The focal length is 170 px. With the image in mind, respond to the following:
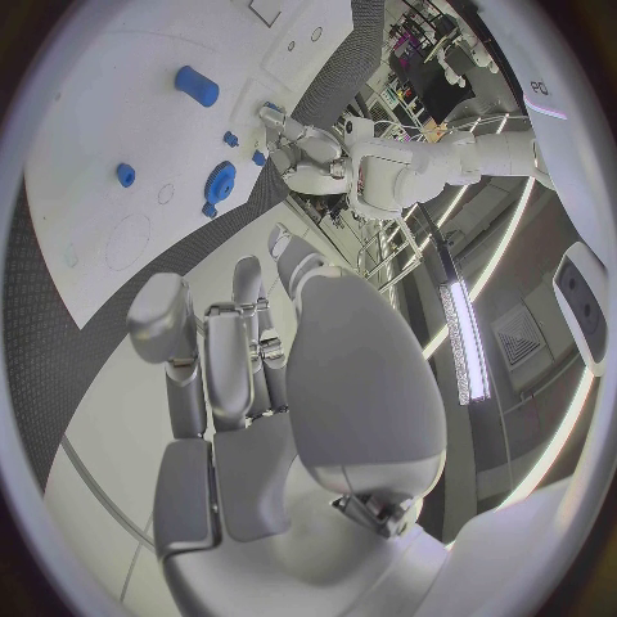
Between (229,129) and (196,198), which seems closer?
(229,129)

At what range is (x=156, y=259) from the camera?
0.690 feet

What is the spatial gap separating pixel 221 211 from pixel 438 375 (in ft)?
8.916

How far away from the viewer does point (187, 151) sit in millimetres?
139

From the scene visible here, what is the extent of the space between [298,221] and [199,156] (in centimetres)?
120.0

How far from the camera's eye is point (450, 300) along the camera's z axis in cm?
51.2

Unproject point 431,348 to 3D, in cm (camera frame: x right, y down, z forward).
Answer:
(113.5, 28.3, 126.4)

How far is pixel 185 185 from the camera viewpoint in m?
0.175

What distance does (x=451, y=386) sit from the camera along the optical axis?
1678 mm

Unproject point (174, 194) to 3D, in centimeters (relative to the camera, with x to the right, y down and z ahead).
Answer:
(-16.2, -11.6, 16.7)

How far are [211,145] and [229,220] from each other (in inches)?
9.32

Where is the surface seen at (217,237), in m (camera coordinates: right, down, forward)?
(-0.215, -0.146, 0.398)

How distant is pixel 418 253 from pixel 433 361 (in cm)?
157.7

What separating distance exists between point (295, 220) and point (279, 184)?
0.745m

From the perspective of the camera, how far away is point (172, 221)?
197mm

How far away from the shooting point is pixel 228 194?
25.5 centimetres

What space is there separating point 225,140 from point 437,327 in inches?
105.26

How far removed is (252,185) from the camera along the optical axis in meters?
0.369

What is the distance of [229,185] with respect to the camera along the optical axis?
9.48 inches
